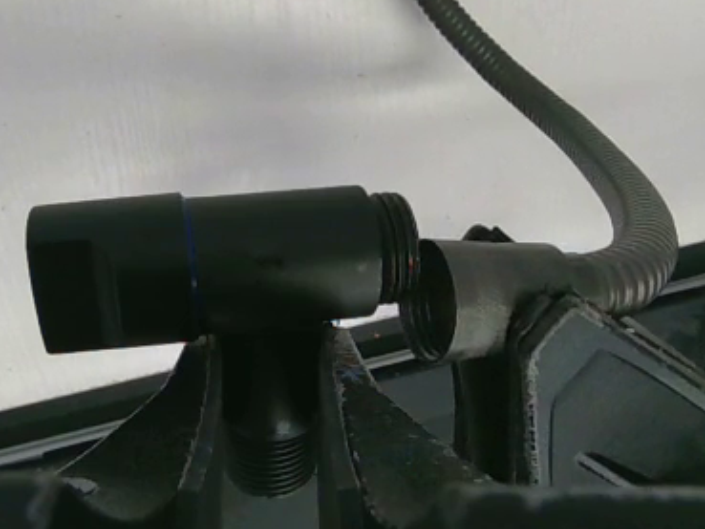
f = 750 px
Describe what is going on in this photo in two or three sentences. Dark gripper jaws hold a black T-shaped fitting with threaded ends. Beside it is the open, cylindrical end of a grey corrugated hose, which curves up and away to the top of the picture. Behind them is a pale, plain surface with a dark edge.
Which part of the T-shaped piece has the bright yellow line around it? The line is blue, not yellow; it's around the horizontal body, left of the stem.
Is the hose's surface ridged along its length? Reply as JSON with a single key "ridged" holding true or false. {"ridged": true}
Distance between the spot at (75,340) and the black T-shaped fitting at (226,272) please approx 2.7 cm
